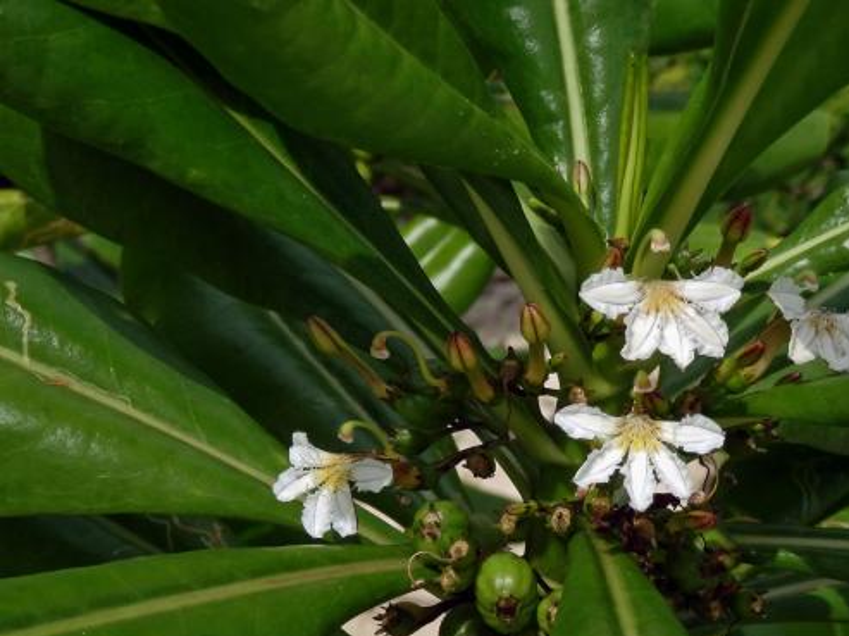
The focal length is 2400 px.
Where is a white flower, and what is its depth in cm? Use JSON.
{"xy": [639, 450], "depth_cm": 33.8}
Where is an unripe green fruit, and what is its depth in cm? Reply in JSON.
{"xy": [505, 592], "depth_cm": 34.4}
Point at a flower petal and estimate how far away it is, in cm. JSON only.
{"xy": [586, 423], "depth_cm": 34.1}
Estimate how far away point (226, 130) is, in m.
0.343
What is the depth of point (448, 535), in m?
0.349
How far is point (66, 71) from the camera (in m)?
0.321
